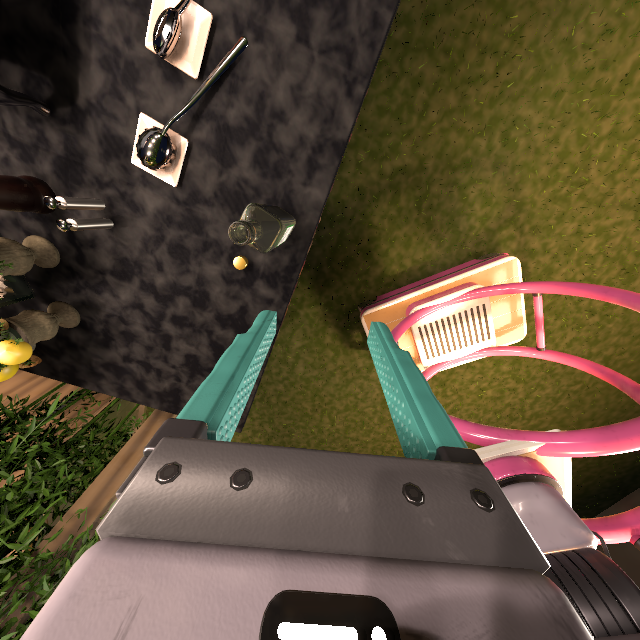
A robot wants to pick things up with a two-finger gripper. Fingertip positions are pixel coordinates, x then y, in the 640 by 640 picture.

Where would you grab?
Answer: [[235, 251], [248, 271]]

